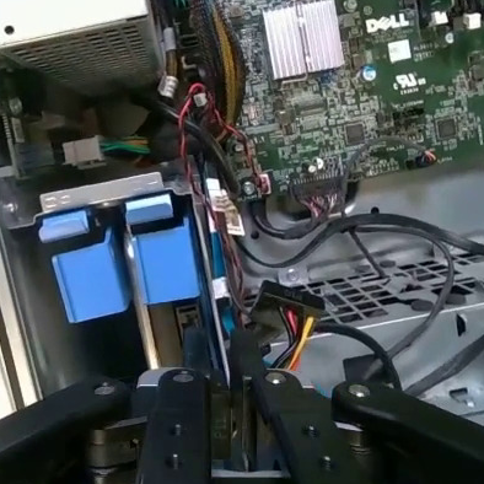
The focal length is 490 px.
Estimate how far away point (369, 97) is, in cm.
30.4
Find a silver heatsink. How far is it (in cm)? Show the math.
Pixel: (301, 28)
Edges: (297, 0), (310, 72)
Size in pixels = √((310 − 297)² + (72 − 0)²) = 73 px
True size ≈ 4.4 cm
Depth = focal length × true size ÷ size in pixels = 490 × 4.4 ÷ 73 = 29.5 cm
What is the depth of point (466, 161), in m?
0.322
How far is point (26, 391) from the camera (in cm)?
17.1
